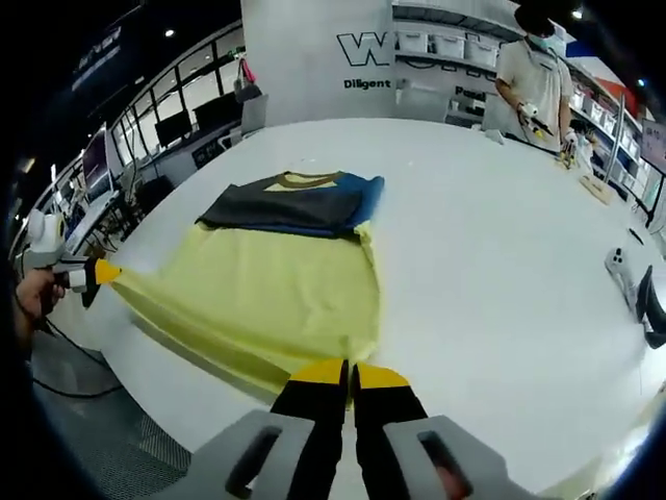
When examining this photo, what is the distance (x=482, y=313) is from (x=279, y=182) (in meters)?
0.414

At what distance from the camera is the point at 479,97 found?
1638 mm

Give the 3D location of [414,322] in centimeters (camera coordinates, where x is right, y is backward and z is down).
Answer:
(6.4, -19.3, 5.7)

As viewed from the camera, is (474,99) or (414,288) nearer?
(414,288)

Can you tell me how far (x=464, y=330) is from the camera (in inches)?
7.10

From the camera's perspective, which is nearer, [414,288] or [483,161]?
[414,288]

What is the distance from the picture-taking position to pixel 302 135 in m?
0.708

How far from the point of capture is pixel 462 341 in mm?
173

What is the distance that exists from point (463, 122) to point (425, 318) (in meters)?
2.081

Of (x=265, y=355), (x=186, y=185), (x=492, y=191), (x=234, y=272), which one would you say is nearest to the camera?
(x=265, y=355)

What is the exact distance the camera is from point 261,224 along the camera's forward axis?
0.314 metres

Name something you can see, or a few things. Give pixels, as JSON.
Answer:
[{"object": "person", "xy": [533, 73]}]

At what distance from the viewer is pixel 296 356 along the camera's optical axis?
0.139m

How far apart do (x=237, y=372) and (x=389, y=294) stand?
0.165 meters

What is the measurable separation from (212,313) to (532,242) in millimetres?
437

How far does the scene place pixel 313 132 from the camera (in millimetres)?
718

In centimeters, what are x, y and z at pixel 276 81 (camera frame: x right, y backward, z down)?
(-82.8, -186.0, -213.4)

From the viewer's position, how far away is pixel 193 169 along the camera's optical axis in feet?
5.389
